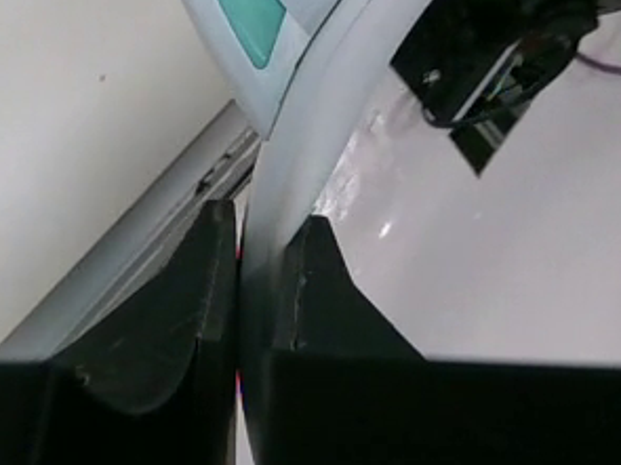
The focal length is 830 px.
Of the spot at pixel (529, 461) and the pale headband located at (346, 51), the shallower in depth is the spot at pixel (529, 461).
Relative to the camera, the spot at pixel (278, 57) sits at a depth of 5.0 inches.
From the lens, the spot at pixel (495, 41) is about 22.2 inches away.
The spot at pixel (211, 106) has a depth from the camera of 20.5 inches.
The spot at pixel (125, 102) is at a depth of 19.4 inches.
The distance between the camera and the spot at pixel (146, 137) comes out to 19.7 inches.
The spot at pixel (590, 308) has a depth from the camera of 26.2 inches.
